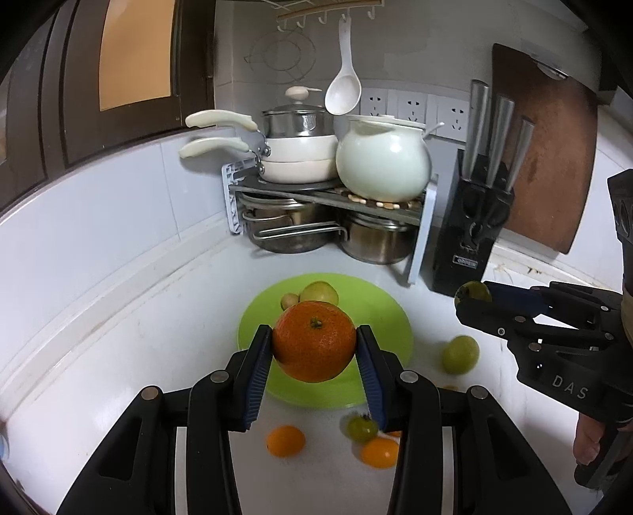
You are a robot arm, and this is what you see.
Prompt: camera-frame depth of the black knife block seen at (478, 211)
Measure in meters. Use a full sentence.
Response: The black knife block seen at (478, 211) appears at a camera distance of 0.265 m.

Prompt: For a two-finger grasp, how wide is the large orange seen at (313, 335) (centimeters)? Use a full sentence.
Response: A grasp on the large orange seen at (313, 335) requires a jaw opening of about 3.7 cm.

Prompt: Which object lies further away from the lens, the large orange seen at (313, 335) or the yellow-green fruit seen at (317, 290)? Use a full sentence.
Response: Depth comparison of the large orange seen at (313, 335) and the yellow-green fruit seen at (317, 290): the farther is the yellow-green fruit.

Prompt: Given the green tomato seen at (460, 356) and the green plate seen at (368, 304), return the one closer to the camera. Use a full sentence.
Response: For the green tomato seen at (460, 356) versus the green plate seen at (368, 304), closer to the camera is the green tomato.

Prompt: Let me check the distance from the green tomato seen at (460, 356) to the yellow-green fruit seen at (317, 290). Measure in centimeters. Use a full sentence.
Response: From the green tomato seen at (460, 356) to the yellow-green fruit seen at (317, 290) it is 19.5 cm.

